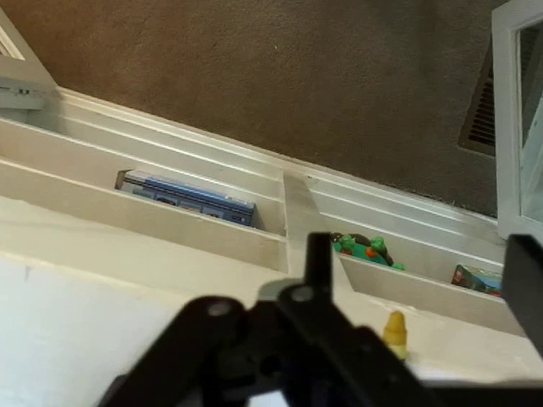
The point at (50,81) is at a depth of 110.1 cm.
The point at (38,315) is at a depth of 17.6 cm.
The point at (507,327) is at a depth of 58.1 cm.
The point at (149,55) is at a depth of 120.1 cm.
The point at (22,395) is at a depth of 18.0 cm.
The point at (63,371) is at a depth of 17.9 cm.
